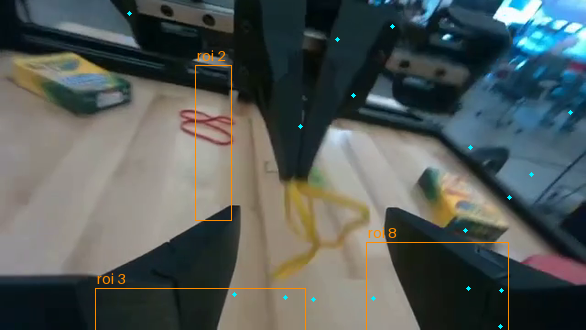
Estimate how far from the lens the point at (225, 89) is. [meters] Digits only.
0.477

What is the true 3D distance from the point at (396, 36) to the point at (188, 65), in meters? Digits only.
0.418

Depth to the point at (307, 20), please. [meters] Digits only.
0.144

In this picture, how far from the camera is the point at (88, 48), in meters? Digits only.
0.441

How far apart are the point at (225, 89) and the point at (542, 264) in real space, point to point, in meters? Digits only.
0.463

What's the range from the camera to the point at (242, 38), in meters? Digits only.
0.134

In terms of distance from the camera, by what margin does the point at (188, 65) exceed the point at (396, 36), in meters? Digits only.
0.346

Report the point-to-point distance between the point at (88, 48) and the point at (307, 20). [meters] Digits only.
0.444

